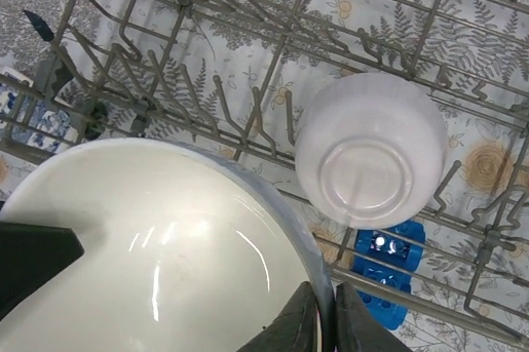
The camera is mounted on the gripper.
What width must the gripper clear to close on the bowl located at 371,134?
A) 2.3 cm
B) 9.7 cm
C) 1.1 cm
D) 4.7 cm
B)
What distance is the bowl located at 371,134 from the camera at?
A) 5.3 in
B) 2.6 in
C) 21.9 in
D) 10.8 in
D)
